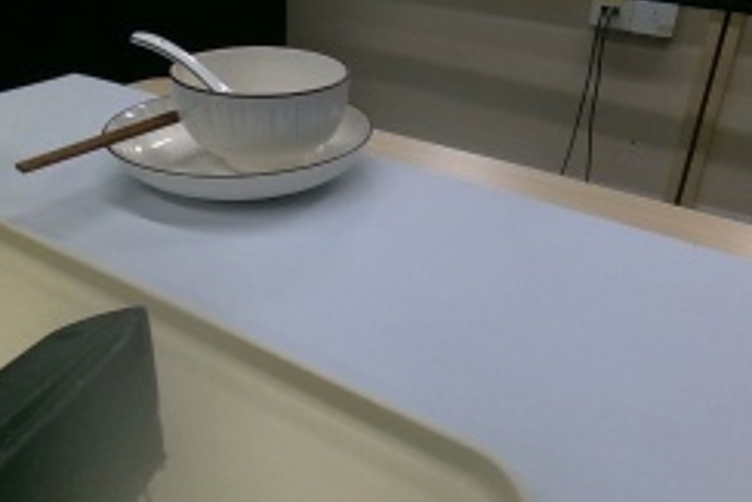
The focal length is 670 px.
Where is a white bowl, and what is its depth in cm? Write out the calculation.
Location: (263, 124)
Opposite edges: (180, 109), (343, 109)
Apparent size = 343 − 180 = 163 px
Physical size ≈ 9.9 cm
Distance = focal length × physical size ÷ apparent size = 670 × 9.9 ÷ 163 = 40.7 cm
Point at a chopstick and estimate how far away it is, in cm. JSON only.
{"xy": [161, 121], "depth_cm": 45.8}
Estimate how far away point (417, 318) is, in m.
0.328
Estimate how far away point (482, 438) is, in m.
0.262
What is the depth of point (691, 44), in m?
1.354
